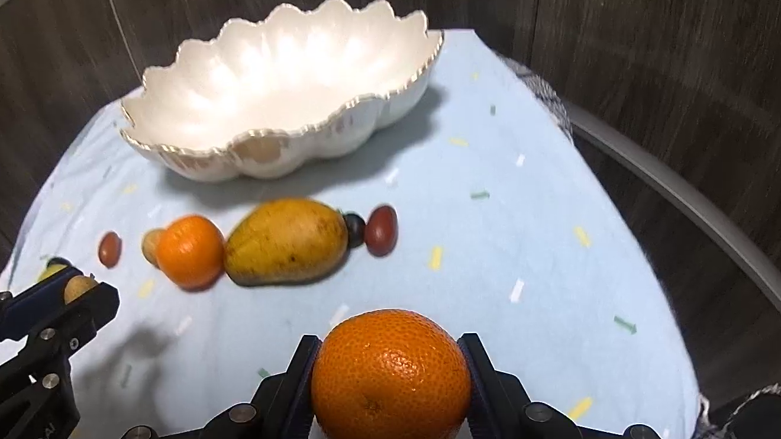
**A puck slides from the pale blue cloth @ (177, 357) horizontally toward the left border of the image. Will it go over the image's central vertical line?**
no

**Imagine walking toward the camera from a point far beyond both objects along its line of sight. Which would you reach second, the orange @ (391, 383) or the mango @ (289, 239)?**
the orange

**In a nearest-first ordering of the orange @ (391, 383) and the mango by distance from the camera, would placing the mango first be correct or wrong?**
wrong

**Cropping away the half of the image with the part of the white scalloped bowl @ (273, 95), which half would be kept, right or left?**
right

